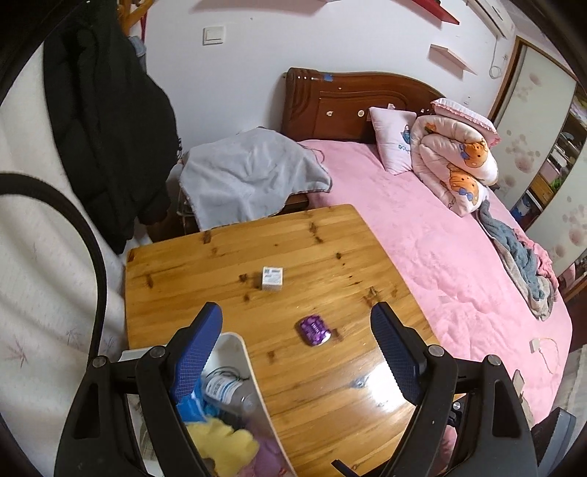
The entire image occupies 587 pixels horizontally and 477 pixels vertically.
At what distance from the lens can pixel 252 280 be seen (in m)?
0.44

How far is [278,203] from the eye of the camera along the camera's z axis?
77.3cm

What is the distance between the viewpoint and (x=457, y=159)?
78.9 centimetres

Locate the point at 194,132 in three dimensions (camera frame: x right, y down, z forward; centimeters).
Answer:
(-43.1, -47.9, 84.1)

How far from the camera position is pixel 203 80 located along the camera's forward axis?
66.8cm

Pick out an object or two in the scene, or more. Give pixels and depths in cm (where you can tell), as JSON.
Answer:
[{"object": "blue packet", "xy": [189, 406]}, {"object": "white bin", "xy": [240, 343], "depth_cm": 29.3}, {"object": "clear bottle", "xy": [224, 389]}, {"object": "yellow plush", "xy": [226, 446]}, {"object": "small white box", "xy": [272, 278], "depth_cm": 42.0}, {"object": "purple tin", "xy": [314, 331], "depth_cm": 37.9}]

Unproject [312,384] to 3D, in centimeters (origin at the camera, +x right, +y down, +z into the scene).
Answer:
(3.4, 24.7, 33.2)

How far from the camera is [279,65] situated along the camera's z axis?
27.79 inches

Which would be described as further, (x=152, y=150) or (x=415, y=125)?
(x=415, y=125)

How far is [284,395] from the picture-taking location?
315 mm

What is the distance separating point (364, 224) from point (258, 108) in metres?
0.69

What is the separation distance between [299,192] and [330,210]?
254 mm

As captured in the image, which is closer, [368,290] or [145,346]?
[145,346]

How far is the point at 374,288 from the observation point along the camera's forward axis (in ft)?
1.52

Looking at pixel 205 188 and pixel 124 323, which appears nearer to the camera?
pixel 124 323

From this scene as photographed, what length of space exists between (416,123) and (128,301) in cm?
135.2

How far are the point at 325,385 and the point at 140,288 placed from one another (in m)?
0.41

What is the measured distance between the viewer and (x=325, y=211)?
592mm
